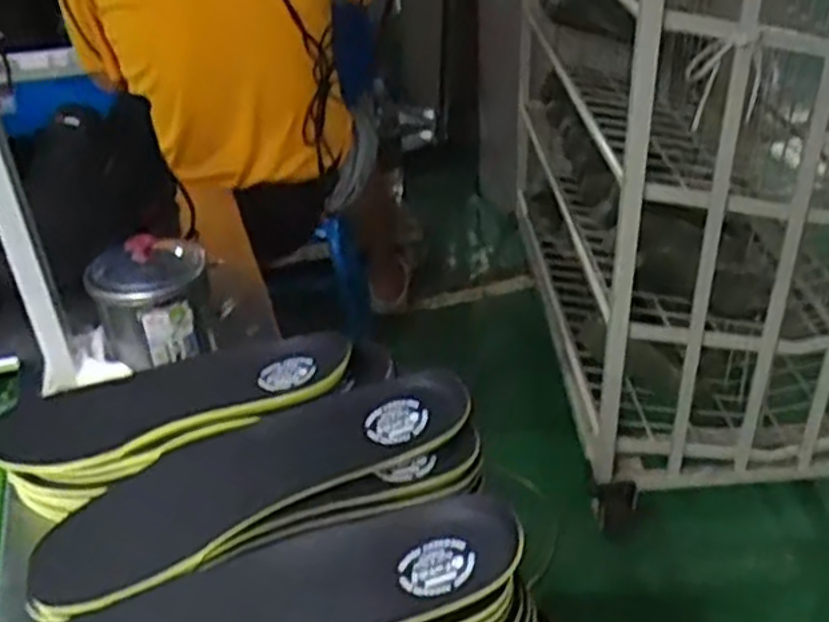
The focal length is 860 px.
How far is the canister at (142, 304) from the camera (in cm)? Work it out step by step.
Endpoints: (83, 286), (210, 286)
Real span ≈ 11.1 cm
Span in the image = 210 − 83 = 127 px
Distance from the camera = focal length × real span / span in the image = 860 × 11.1 / 127 = 75.2 cm
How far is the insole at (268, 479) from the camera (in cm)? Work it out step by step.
Endpoints: (27, 588), (456, 375)
Real span ≈ 31.5 cm
Span in the image = √((456 − 27)² + (588 − 375)²) = 479 px
Distance from the camera = focal length × real span / span in the image = 860 × 31.5 / 479 = 56.6 cm
